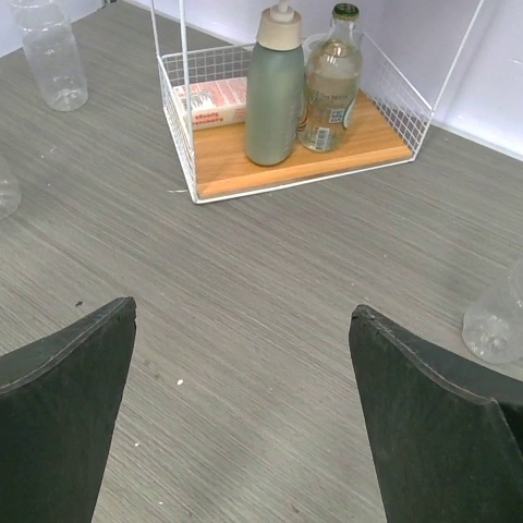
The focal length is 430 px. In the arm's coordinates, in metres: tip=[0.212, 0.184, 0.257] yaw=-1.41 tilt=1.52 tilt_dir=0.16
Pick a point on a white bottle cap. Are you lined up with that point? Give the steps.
White bottle cap: pixel (281, 22)
Where the gripper would land if lowered straight down: (238, 465)
Error right in the image ≈ 0.036 m
Error up in the image ≈ 0.363 m
Image right, in the arm's axes = (cos(yaw), sin(yaw)) = (cos(-1.41), sin(-1.41)) = (0.160, -0.987)
Image up, in the arm's axes = (-sin(yaw), cos(yaw)) = (0.987, 0.160)
Move = error right × image right + error up × image up = 0.036 × (0.160, -0.987) + 0.363 × (0.987, 0.160) = (0.364, 0.023) m
Target = tip + move = (0.212, 0.184) + (0.364, 0.023) = (0.576, 0.207) m
Length of the move = √(0.364² + 0.023²) = 0.365 m
Lined up (within 0.02 m)? 0.365 ≥ 0.02, so no
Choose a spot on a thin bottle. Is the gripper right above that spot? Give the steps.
Thin bottle: pixel (335, 64)
Where the gripper would land if lowered straight down: (238, 465)
Error right in the image ≈ 0.100 m
Error up in the image ≈ 0.377 m
Image right, in the arm's axes = (cos(yaw), sin(yaw)) = (cos(-1.41), sin(-1.41)) = (0.160, -0.987)
Image up, in the arm's axes = (-sin(yaw), cos(yaw)) = (0.987, 0.160)
Move = error right × image right + error up × image up = 0.100 × (0.160, -0.987) + 0.377 × (0.987, 0.160) = (0.388, -0.038) m
Target = tip + move = (0.212, 0.184) + (0.388, -0.038) = (0.600, 0.146) m
Length of the move = √(0.388² + (-0.038)²) = 0.390 m
Lined up (within 0.02 m)? 0.390 ≥ 0.02, so no
